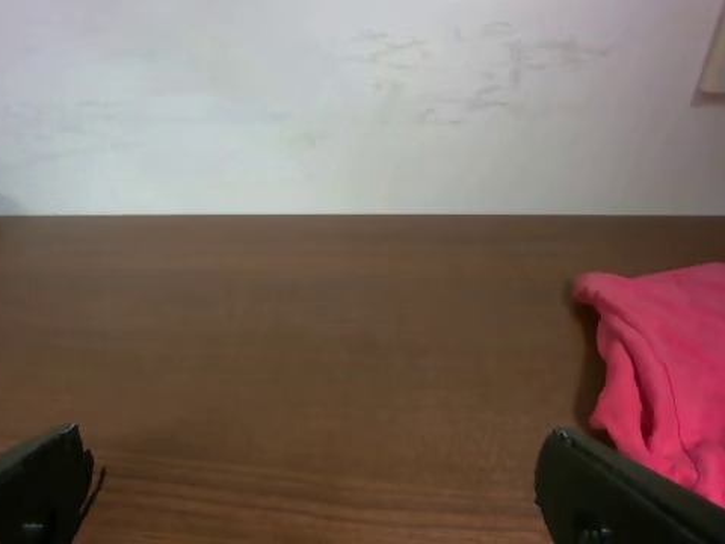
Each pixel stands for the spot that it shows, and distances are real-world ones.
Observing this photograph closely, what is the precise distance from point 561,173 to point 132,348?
505mm

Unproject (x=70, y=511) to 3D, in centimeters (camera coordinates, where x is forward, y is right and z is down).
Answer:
(8.4, -5.4, 4.4)

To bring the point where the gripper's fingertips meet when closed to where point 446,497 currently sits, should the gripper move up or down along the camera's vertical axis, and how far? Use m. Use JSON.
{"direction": "down", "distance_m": 0.090}

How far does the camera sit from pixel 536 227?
0.587 metres

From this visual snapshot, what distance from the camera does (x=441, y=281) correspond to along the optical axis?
0.479 meters

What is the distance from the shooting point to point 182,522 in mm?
255

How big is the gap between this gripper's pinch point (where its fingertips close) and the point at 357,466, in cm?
21.4

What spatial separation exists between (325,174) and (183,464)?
39.8cm

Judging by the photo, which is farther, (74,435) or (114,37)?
(114,37)

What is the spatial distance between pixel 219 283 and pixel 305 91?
0.243 metres

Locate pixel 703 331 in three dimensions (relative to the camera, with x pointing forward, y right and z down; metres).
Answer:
(0.399, 0.257, 0.045)

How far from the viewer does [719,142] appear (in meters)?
0.582

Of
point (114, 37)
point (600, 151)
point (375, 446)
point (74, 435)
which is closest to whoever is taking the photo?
point (74, 435)

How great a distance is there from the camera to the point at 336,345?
1.286ft

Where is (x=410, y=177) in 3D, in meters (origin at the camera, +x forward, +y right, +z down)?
(0.603, 0.056, -0.114)

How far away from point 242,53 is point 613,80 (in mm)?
403

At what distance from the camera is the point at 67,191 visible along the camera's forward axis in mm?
611

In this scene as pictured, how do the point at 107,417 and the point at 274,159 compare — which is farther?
the point at 274,159

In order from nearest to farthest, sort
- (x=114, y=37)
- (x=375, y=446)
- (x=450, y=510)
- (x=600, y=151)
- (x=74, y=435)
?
(x=74, y=435) → (x=450, y=510) → (x=375, y=446) → (x=114, y=37) → (x=600, y=151)

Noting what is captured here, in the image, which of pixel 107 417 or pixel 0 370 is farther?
pixel 0 370

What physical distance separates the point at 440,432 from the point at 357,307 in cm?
15.0

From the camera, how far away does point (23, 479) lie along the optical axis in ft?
0.228

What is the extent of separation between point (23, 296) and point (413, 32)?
48.2 cm

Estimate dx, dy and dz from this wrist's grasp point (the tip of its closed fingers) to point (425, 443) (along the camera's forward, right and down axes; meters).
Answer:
(0.215, 0.048, 0.072)

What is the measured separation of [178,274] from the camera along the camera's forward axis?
19.21 inches

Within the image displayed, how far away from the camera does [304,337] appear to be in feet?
1.310

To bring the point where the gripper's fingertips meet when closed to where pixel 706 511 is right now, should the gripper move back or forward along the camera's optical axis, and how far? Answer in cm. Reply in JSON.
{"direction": "back", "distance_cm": 2.8}
